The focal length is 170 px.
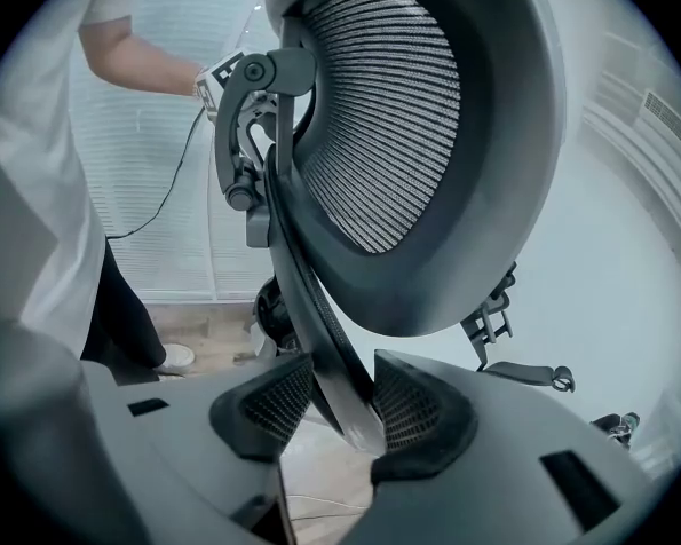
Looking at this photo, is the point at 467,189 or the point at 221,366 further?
the point at 221,366

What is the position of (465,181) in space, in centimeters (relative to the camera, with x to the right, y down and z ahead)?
(6.4, -4.6, 7.0)

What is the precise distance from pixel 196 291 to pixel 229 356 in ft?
1.435

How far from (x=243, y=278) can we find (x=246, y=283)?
40mm

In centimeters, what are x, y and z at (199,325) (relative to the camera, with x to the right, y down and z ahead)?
(-84.1, 32.2, 85.5)

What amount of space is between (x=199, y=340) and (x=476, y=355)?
1.384 meters

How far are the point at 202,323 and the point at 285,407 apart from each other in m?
1.148

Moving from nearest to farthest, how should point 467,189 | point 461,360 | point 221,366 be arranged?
point 467,189 → point 461,360 → point 221,366

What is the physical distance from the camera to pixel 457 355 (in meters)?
0.508

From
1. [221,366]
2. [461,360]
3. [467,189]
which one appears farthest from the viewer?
[221,366]

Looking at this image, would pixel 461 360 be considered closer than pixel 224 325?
Yes

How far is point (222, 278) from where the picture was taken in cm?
87.6

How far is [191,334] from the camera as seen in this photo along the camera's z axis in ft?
2.621

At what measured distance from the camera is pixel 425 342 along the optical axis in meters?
0.483

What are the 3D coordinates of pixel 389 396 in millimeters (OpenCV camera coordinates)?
(29, 76, 90)

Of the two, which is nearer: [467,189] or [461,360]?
[467,189]

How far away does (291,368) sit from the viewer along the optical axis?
0.091 meters

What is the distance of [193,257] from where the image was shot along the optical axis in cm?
75.3

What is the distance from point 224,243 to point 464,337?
1.140 m

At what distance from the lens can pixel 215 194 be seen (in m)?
0.589

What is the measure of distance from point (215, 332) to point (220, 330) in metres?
0.031

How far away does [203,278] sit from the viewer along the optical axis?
0.844m

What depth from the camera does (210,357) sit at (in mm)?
786
